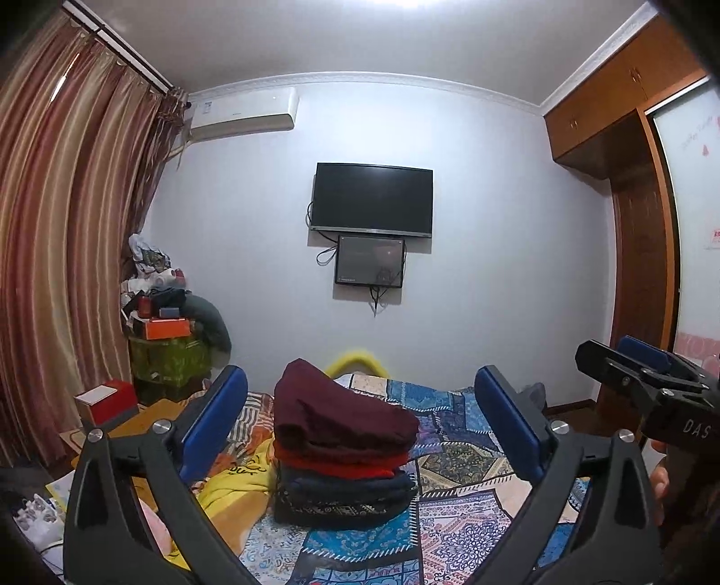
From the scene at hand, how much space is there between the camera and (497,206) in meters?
1.648

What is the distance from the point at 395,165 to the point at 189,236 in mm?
1497

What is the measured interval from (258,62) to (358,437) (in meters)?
2.275

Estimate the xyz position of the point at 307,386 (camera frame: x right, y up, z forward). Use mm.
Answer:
(-104, -182, 498)

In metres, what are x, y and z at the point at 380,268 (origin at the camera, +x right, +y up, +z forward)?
(0.103, 0.129, 1.590)

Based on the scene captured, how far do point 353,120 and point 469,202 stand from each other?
0.961m

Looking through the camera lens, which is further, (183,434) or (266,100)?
(266,100)

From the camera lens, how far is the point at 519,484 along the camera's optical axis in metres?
0.407

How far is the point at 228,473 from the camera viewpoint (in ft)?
1.468

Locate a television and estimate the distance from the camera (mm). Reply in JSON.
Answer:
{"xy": [372, 200], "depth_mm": 1588}

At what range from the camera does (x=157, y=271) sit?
1.424 meters

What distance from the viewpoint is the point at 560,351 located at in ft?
5.517

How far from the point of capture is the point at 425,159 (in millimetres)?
1643

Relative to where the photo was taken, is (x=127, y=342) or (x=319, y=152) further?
(x=319, y=152)

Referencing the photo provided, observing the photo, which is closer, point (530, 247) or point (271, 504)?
point (271, 504)

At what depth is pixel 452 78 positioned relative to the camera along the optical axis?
1567 mm

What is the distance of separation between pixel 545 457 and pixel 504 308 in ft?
6.016

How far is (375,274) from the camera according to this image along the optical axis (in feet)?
5.221
